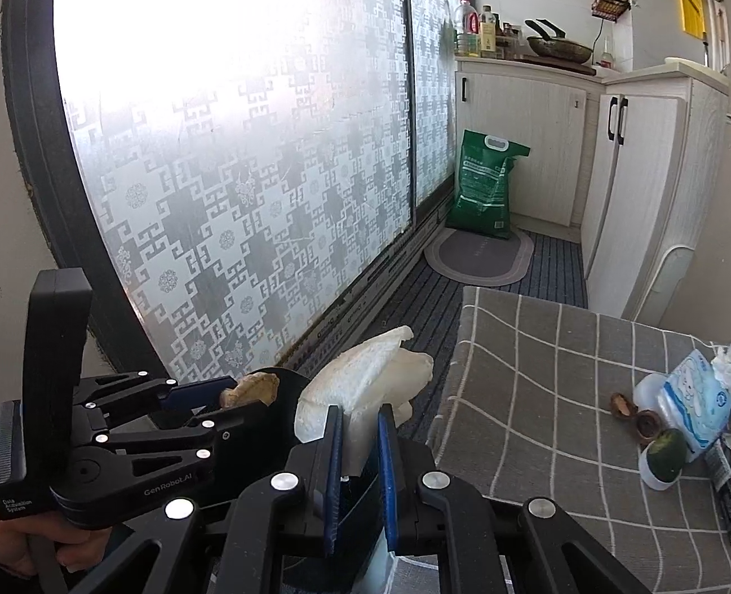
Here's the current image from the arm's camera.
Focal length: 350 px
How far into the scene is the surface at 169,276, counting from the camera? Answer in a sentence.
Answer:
From the lens, the surface at 169,276 is about 384 mm away.
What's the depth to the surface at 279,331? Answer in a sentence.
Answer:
The distance from the camera to the surface at 279,331 is 625 mm.
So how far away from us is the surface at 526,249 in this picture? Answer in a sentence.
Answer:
Relative to the camera, the surface at 526,249 sits at a depth of 1241 mm.
